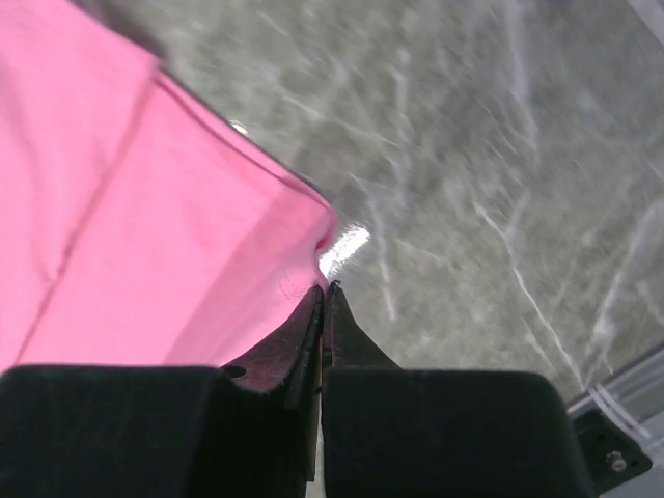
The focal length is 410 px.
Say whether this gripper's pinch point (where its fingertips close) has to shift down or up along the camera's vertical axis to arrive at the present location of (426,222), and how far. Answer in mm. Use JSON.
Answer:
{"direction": "up", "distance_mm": 32}

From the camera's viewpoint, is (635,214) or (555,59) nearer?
(555,59)

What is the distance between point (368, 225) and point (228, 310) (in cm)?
10.5

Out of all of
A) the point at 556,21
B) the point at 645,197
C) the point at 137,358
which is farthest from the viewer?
the point at 137,358

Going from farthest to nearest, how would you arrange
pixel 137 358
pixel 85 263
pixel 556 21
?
pixel 137 358 > pixel 85 263 > pixel 556 21

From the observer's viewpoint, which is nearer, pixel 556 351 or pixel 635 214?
pixel 635 214

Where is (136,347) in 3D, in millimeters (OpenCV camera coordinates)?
(-139, 68, 275)

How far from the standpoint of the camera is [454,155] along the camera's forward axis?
208mm

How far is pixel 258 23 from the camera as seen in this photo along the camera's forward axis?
18.5cm

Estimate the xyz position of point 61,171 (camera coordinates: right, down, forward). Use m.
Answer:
(-0.152, -0.041, 0.221)

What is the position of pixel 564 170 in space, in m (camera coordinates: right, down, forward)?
(0.116, -0.039, 0.209)

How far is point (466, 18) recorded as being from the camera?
7.11 inches

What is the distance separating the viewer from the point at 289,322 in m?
0.108

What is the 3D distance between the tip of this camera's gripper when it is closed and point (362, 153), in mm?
92

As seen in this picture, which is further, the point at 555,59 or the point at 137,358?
the point at 137,358

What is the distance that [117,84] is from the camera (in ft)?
0.654

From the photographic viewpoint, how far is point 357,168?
214mm

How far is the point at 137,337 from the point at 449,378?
283 millimetres

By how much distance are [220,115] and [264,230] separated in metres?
0.065

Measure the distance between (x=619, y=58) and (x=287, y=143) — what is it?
6.33 inches

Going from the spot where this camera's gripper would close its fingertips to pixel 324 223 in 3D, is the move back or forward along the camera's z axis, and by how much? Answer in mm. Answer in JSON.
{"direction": "forward", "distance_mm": 79}

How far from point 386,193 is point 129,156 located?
13.9cm

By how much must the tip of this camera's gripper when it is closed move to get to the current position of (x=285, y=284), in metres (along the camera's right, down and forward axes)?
(-0.028, 0.004, 0.098)

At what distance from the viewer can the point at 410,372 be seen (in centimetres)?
3.3

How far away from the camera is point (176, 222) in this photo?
232 millimetres

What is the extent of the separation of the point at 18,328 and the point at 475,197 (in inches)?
12.07

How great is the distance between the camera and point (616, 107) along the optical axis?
19.5cm
